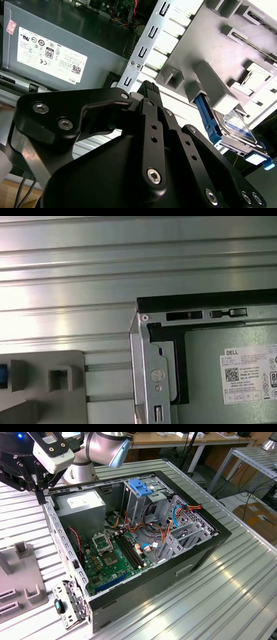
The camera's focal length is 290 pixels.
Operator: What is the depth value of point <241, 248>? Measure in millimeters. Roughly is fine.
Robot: 403 mm
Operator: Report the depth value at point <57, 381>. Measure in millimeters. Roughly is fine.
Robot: 339 mm
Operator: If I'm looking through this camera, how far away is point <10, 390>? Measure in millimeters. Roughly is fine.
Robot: 314 mm
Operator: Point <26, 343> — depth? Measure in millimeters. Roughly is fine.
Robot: 367 mm
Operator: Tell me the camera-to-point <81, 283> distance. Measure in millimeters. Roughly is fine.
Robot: 383 mm
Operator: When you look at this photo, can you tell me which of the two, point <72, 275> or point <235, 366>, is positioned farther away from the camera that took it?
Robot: Point <72, 275>
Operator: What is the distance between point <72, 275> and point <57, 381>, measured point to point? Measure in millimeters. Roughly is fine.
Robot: 140 mm
